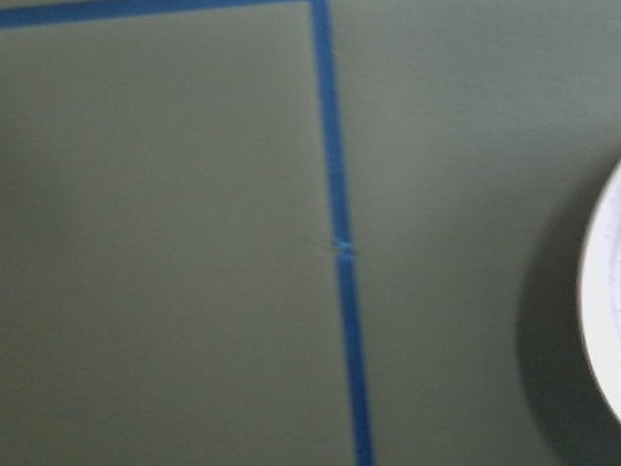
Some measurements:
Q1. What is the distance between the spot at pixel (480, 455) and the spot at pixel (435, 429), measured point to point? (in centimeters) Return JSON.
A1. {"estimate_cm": 3.0}

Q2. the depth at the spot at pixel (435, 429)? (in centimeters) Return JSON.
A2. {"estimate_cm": 34.6}

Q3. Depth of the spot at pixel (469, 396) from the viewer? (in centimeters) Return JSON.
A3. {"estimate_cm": 34.5}

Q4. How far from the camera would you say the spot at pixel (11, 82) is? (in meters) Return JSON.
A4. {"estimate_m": 0.330}

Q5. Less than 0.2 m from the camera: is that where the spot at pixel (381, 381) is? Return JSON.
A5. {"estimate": false}

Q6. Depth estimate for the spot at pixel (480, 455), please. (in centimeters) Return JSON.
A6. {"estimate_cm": 34.8}

